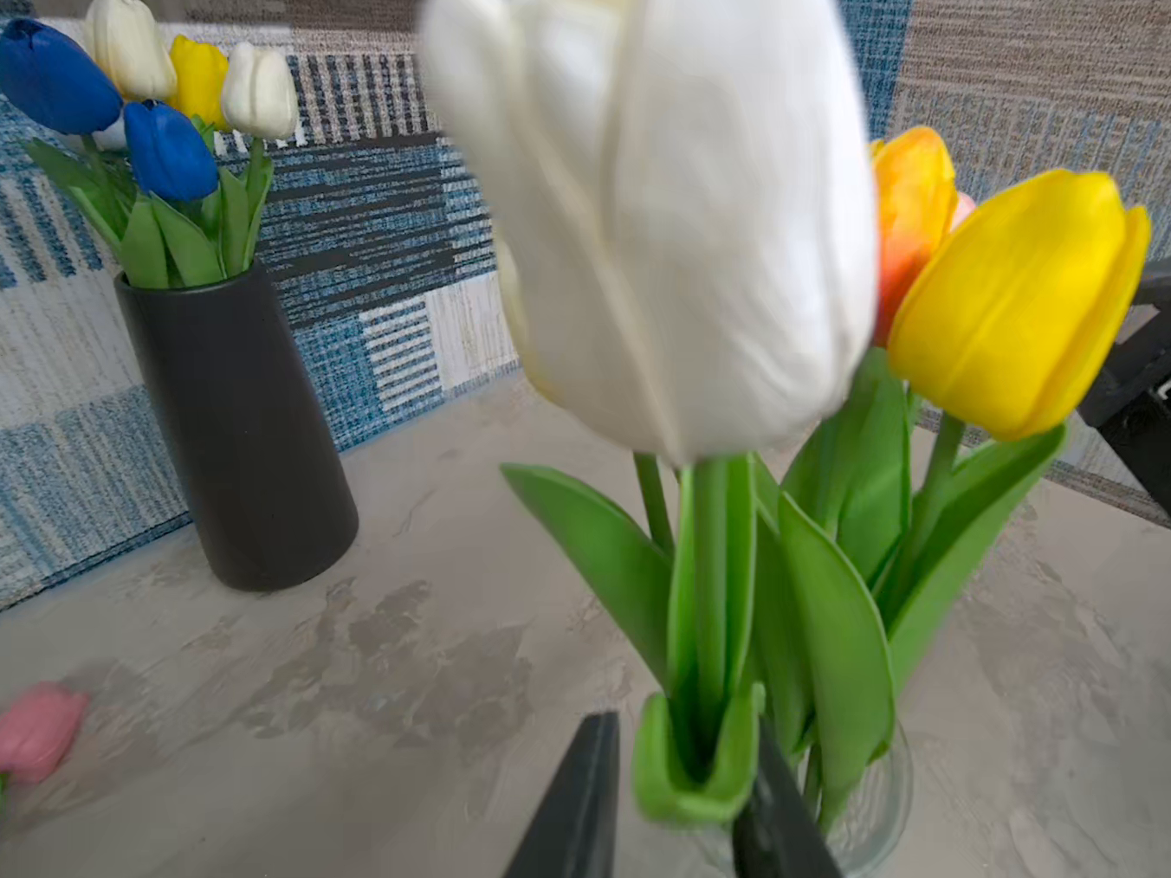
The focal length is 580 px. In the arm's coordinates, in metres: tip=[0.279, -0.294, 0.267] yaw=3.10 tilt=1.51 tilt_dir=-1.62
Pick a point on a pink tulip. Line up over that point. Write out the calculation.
Pink tulip: pixel (30, 732)
Going straight down, the gripper lands at: (666, 746)
Offset right in the image ≈ -0.333 m
Offset up in the image ≈ 0.136 m
Image right, in the arm's axes = (cos(yaw), sin(yaw)) = (cos(3.10), sin(3.10)) = (-0.999, 0.042)
Image up, in the arm's axes = (-sin(yaw), cos(yaw)) = (-0.042, -0.999)
Move = offset right × image right + offset up × image up = -0.333 × (-0.999, 0.042) + 0.136 × (-0.042, -0.999) = (0.327, -0.150) m
Goal = tip + move = (0.279, -0.294) + (0.327, -0.150) = (0.606, -0.444) m
Length of the move = √(0.327² + (-0.150)²) = 0.360 m
Already lined up (within 0.02 m)? 0.360 ≥ 0.02, so no
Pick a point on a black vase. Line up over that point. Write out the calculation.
Black vase: pixel (242, 438)
Going straight down, the gripper lands at: (666, 746)
Offset right in the image ≈ -0.264 m
Offset up in the image ≈ 0.260 m
Image right, in the arm's axes = (cos(yaw), sin(yaw)) = (cos(3.10), sin(3.10)) = (-0.999, 0.042)
Image up, in the arm's axes = (-sin(yaw), cos(yaw)) = (-0.042, -0.999)
Move = offset right × image right + offset up × image up = -0.264 × (-0.999, 0.042) + 0.260 × (-0.042, -0.999) = (0.253, -0.271) m
Goal = tip + move = (0.279, -0.294) + (0.253, -0.271) = (0.532, -0.565) m
Length of the move = √(0.253² + (-0.271)²) = 0.371 m
Already lined up (within 0.02 m)? 0.371 ≥ 0.02, so no
